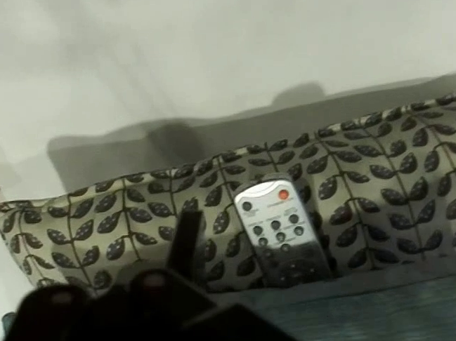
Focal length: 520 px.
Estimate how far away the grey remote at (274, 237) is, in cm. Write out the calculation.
Actual span ≈ 4.7 cm
Endpoints: (253, 246), (312, 223)
Span in pixels = sqrt((312 - 253)^2 + (246 - 223)^2) = 63 px
Distance from the camera = focal length * actual span / span in pixels = 520 * 4.7 / 63 = 38.8 cm
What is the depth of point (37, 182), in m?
0.528
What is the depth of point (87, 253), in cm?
40.2
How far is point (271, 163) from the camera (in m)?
0.419
